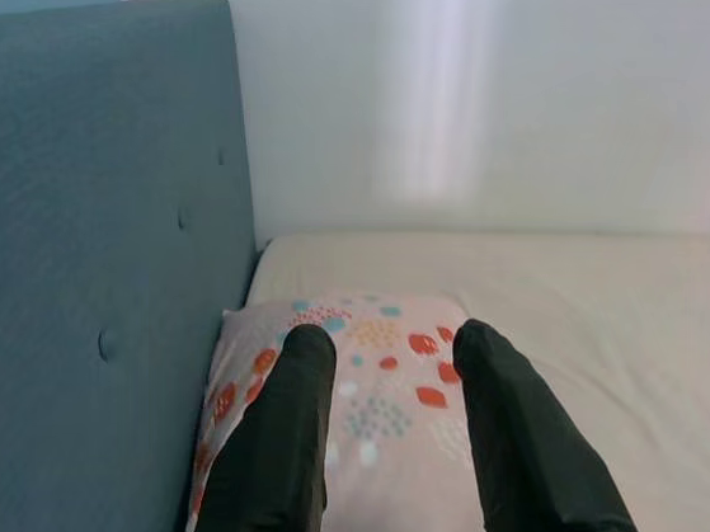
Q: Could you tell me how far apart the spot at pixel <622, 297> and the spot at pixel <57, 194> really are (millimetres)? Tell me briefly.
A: Straight-line distance, the spot at pixel <622, 297> to the spot at pixel <57, 194>: 828 millimetres.
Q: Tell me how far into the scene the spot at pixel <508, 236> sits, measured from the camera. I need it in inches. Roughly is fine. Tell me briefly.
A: The spot at pixel <508, 236> lies at roughly 39 inches from the camera.
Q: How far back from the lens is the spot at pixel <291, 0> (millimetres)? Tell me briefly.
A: The camera sees the spot at pixel <291, 0> at a depth of 823 millimetres.
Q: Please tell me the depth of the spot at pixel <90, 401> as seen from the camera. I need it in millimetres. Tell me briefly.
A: The range from the camera to the spot at pixel <90, 401> is 323 millimetres.
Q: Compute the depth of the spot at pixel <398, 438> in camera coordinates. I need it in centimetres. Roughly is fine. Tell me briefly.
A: Measured from the camera, the spot at pixel <398, 438> is 43 centimetres away.
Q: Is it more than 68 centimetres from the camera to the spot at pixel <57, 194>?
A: nope
